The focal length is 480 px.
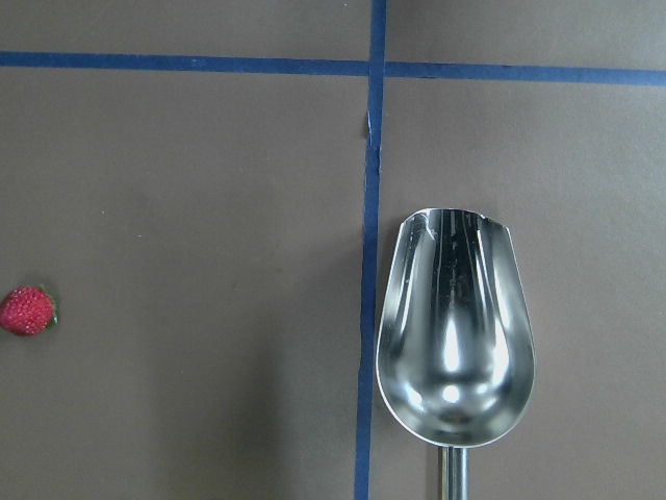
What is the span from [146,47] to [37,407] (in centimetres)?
25.8

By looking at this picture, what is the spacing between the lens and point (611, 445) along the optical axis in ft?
1.10

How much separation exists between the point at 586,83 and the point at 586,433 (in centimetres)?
24.1

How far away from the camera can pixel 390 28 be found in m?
0.32

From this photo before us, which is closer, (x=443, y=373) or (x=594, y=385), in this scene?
(x=443, y=373)

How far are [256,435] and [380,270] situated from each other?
144 millimetres

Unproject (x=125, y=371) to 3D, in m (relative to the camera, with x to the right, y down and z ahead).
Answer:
(-0.144, 0.085, 0.332)

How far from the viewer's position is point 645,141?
326 mm

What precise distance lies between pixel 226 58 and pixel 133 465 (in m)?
0.29

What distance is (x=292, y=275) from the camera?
12.96 inches

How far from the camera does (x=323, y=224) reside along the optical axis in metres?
0.33

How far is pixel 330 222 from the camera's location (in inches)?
12.90

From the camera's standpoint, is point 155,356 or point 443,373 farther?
point 155,356

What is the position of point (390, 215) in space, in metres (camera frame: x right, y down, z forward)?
(0.038, -0.023, 0.327)

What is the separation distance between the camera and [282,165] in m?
0.33

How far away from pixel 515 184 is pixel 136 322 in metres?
0.28

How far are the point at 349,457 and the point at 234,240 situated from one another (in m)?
0.17

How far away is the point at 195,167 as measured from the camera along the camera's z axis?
12.83 inches

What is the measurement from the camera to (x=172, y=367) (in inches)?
13.08

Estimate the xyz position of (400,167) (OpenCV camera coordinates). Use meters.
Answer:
(0.045, -0.055, 0.326)
